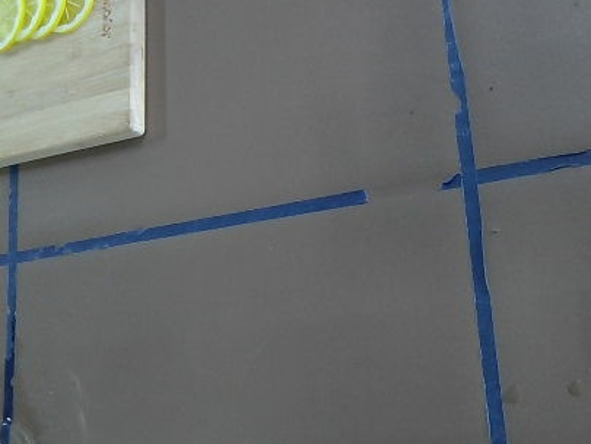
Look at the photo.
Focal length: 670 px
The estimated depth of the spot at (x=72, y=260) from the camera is 22 inches.
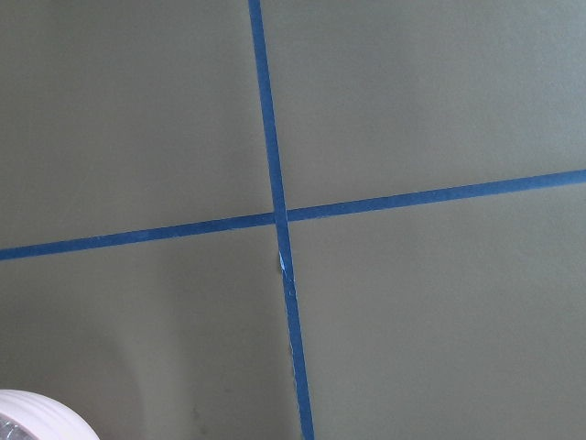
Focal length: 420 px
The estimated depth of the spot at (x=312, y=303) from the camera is 14 inches.
